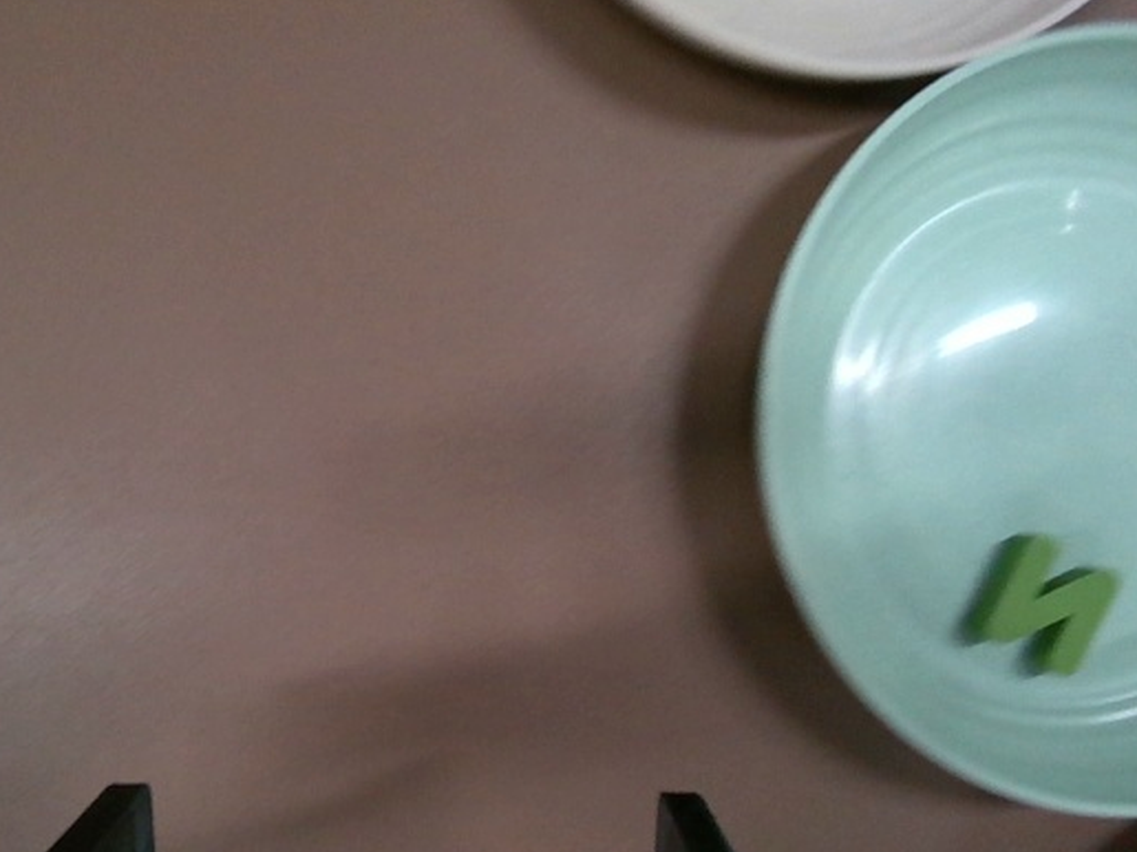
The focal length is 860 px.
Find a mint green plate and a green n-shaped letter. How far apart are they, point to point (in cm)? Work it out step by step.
Mint green plate: at (961, 365), depth ≈ 23.2 cm
Green n-shaped letter: at (1018, 603), depth ≈ 22.1 cm
Difference in the image plane ≈ 6.5 cm
Depth difference = 23.2 - 22.1 = 1.1 cm
Total distance = √(difference in the image plane² + depth difference²) = √(6.5² + 1.1²) = 6.6 cm
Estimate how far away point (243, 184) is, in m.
0.222
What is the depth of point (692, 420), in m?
0.231
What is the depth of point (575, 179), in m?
0.229
